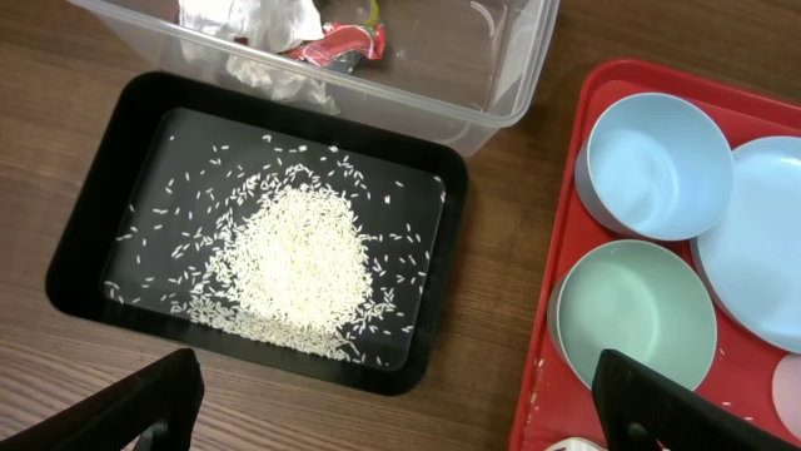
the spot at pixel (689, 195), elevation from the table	2 cm
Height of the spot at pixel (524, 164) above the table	0 cm
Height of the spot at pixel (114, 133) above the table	3 cm
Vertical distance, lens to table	34 cm
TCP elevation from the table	24 cm
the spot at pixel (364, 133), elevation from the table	3 cm
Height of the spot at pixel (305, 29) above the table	2 cm
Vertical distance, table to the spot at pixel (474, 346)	0 cm
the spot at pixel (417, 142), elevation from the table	4 cm
